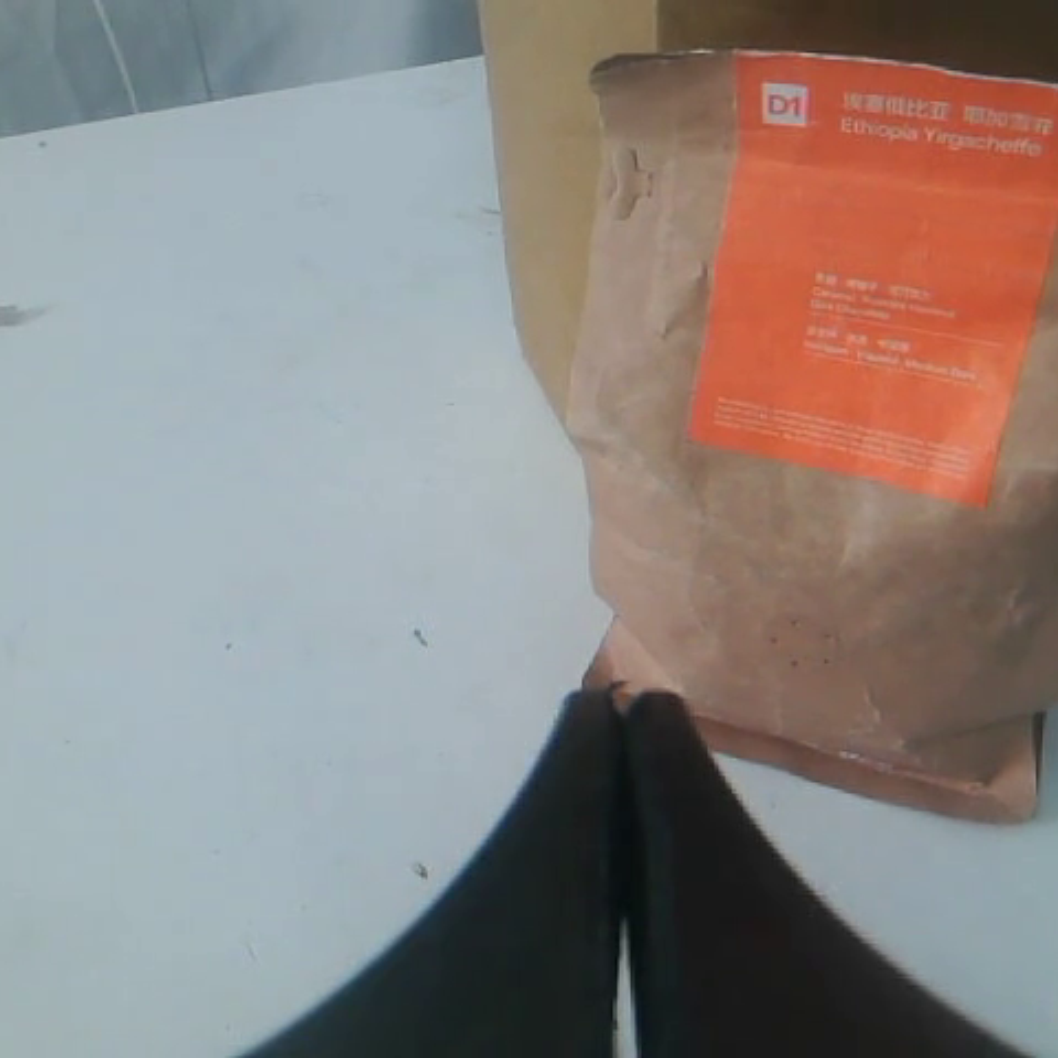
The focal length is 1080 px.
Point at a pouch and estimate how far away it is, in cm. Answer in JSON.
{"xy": [878, 441], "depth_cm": 24.8}
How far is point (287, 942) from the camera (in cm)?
26.6
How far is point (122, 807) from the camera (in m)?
0.301
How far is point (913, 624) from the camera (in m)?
0.256
